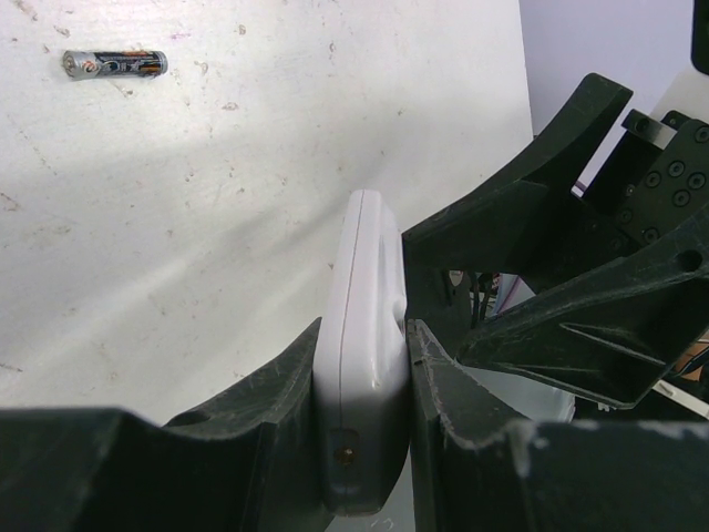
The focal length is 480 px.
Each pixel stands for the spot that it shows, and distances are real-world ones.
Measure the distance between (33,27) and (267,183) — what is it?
0.129 m

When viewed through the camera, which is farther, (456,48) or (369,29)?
(456,48)

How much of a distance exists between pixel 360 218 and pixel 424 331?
2.35 inches

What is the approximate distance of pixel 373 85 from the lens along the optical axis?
1.217 ft

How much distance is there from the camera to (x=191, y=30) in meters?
0.249

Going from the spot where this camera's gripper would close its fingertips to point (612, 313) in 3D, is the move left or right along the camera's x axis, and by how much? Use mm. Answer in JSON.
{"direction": "right", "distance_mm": 87}

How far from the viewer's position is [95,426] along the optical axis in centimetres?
3.4

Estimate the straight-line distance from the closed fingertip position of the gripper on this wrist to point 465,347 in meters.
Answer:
0.034

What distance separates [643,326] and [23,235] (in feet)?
0.799

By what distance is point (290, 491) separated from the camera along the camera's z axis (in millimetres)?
79

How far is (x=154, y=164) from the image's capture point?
23.8 centimetres

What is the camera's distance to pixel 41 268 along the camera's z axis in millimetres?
203

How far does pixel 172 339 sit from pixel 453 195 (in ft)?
1.065

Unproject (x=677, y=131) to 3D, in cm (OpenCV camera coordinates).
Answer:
(13.4, -5.6, 18.8)

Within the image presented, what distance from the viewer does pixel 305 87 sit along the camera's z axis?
1.031 feet

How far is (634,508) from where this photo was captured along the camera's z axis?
2.8 cm

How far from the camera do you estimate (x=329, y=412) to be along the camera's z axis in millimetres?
98

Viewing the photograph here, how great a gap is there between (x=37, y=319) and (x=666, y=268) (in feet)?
0.781

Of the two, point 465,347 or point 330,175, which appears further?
point 330,175

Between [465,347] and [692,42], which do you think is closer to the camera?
[465,347]

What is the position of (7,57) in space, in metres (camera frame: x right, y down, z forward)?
(-0.131, -0.079, 0.191)

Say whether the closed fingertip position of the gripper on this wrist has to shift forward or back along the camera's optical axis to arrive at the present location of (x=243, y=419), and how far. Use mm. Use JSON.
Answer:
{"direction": "back", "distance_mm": 76}

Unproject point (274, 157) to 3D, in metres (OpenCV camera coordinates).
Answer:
(-0.048, -0.066, 0.297)

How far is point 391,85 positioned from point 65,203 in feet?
0.871

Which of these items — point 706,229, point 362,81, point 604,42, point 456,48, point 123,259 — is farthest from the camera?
point 604,42

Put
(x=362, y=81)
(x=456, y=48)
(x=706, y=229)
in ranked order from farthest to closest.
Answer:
1. (x=456, y=48)
2. (x=362, y=81)
3. (x=706, y=229)

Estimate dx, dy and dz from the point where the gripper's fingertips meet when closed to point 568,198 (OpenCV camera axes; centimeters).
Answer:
(9.4, -5.0, 6.8)
